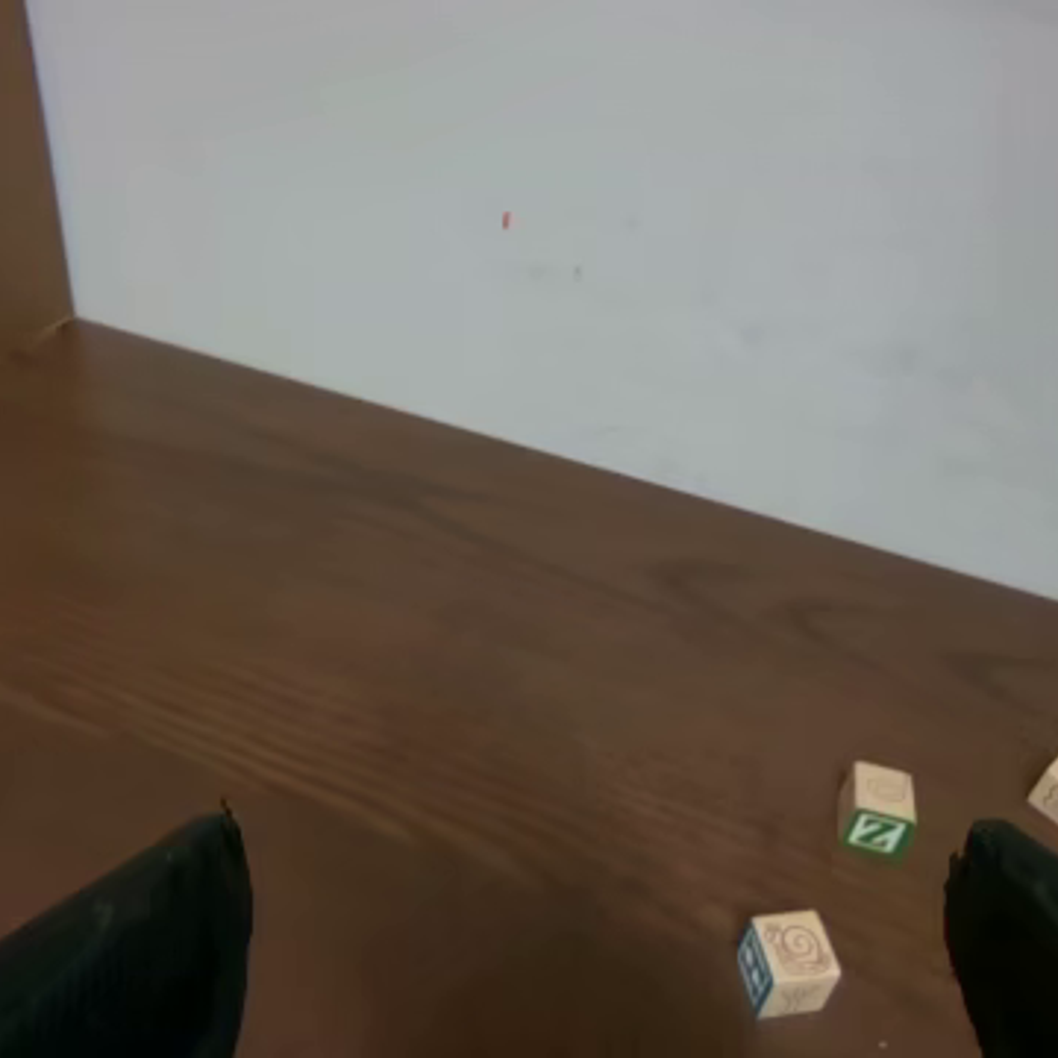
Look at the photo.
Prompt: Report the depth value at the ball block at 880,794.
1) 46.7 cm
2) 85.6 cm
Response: 1) 46.7 cm

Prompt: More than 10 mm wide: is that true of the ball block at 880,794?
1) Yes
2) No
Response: 1) Yes

